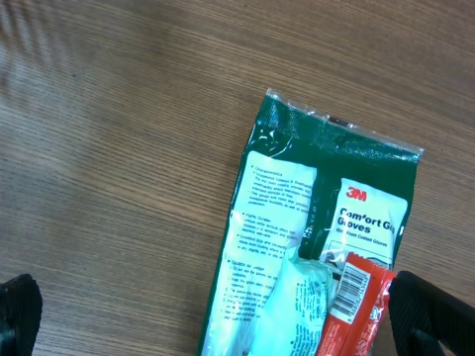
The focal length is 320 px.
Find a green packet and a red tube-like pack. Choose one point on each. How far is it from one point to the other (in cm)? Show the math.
Green packet: pixel (322, 201), depth ~ 22.8 cm
Red tube-like pack: pixel (361, 303), depth ~ 18.6 cm
Offset in the image plane ~ 5.8 cm
Depth offset = 22.8 - 18.6 = 4.2 cm
Total distance = sqrt(offset in the image plane**2 + depth offset**2) = sqrt(5.8**2 + 4.2**2) = 7.2 cm
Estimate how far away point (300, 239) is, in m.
0.223
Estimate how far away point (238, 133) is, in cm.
24.2
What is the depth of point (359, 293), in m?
0.188
